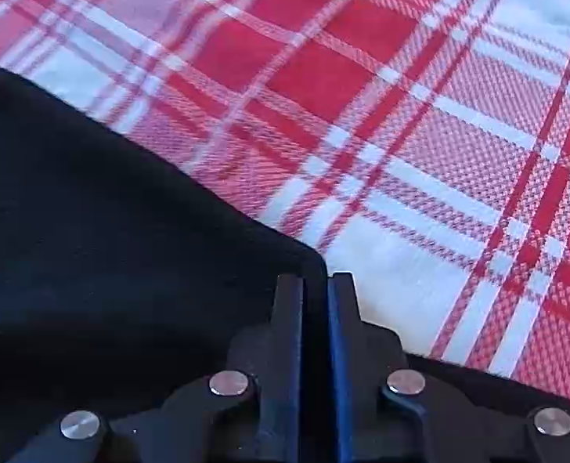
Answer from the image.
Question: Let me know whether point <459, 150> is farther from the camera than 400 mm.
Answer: No.

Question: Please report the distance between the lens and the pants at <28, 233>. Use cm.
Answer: About 15.8 cm from the camera.

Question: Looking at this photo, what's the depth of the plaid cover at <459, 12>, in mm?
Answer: Its depth is about 196 mm.

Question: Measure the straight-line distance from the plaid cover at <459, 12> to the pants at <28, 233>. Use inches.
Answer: Around 8.1 in.

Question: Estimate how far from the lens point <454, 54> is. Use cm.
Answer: Somewhere near 18.6 cm.

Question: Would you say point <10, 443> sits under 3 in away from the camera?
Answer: No.

